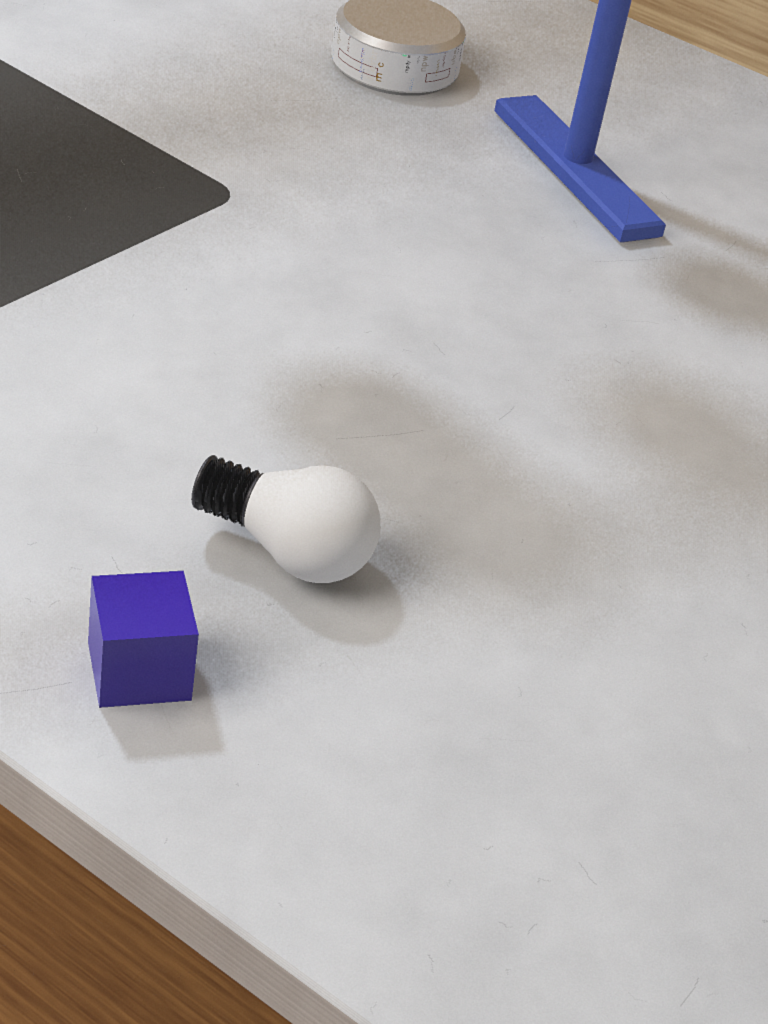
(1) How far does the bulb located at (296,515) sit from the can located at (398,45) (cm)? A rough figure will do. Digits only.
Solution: 48
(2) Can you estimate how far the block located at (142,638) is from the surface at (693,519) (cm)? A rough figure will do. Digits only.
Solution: 30
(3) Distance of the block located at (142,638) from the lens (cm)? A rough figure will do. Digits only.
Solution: 69
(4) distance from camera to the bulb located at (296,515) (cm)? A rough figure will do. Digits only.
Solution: 75
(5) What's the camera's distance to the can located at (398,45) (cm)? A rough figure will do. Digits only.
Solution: 113
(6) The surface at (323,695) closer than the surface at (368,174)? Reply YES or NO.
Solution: YES
